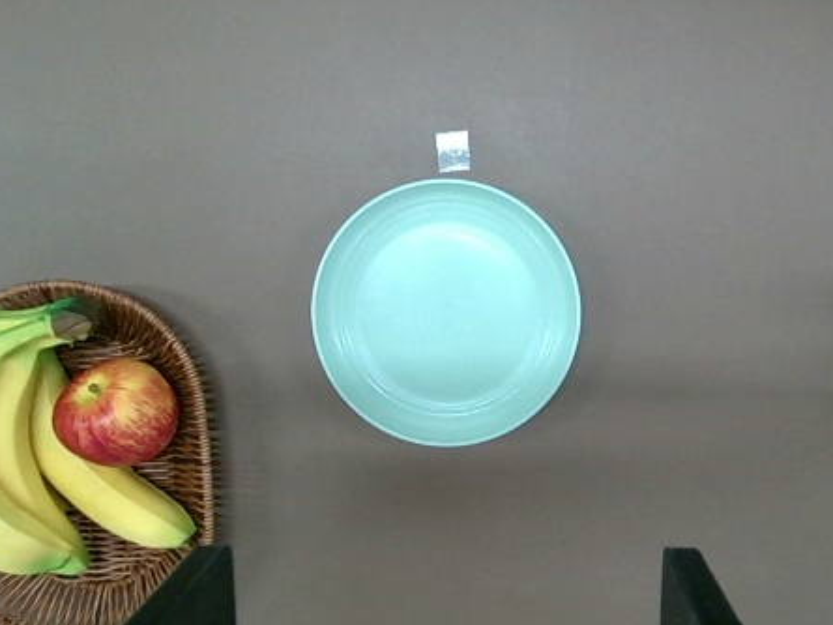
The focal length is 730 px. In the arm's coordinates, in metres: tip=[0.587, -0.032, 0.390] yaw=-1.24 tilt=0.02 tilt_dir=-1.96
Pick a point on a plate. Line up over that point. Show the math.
Plate: pixel (444, 313)
Going straight down, the gripper lands at: (475, 319)
Error right in the picture ≈ -0.023 m
Error up in the picture ≈ 0.006 m
Picture right, in the arm's axes = (cos(yaw), sin(yaw)) = (cos(-1.24), sin(-1.24)) = (0.325, -0.946)
Picture up, in the arm's axes = (-sin(yaw), cos(yaw)) = (0.946, 0.325)
Move = error right · picture right + error up · picture up = -0.023 · (0.325, -0.946) + 0.006 · (0.946, 0.325) = (-0.002, 0.024) m
Target = tip + move = (0.587, -0.032) + (-0.002, 0.024) = (0.585, -0.008) m
Distance to move = √((-0.002)² + 0.024²) = 0.024 m
Lined up to begin with (within 0.02 m)? 0.024 ≥ 0.02, so no
